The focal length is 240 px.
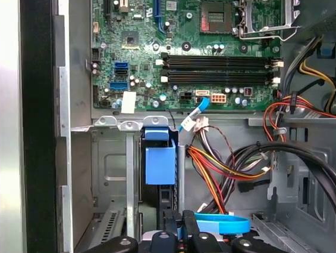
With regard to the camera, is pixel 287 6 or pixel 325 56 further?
pixel 325 56

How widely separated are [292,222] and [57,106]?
29.8 centimetres

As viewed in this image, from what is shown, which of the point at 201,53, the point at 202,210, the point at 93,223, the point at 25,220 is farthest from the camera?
the point at 201,53

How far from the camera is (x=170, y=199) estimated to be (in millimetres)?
173

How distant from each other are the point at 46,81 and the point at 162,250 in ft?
0.39

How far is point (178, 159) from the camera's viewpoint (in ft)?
0.59

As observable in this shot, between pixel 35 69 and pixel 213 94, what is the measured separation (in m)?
0.21

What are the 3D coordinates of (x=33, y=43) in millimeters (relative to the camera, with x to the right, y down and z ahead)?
(-83, -51, 142)

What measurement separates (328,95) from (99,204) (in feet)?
1.16

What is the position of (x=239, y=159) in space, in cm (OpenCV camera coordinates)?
(8.5, 3.9, 28.1)

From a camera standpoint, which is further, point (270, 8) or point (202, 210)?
point (270, 8)

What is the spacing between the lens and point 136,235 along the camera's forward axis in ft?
0.56

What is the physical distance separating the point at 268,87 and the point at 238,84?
45mm

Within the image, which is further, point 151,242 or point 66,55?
point 66,55

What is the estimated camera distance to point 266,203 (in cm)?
33.8

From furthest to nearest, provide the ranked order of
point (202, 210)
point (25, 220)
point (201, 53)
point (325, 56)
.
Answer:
point (325, 56) → point (201, 53) → point (202, 210) → point (25, 220)

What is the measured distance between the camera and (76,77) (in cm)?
24.8

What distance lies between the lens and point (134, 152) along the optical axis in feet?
0.56

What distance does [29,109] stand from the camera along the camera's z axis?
0.14 meters

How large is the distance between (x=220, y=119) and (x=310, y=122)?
0.11 m

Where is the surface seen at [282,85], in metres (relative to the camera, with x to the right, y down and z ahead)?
(0.156, -0.056, 0.322)

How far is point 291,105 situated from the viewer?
27.7 cm

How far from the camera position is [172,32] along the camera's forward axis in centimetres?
30.6
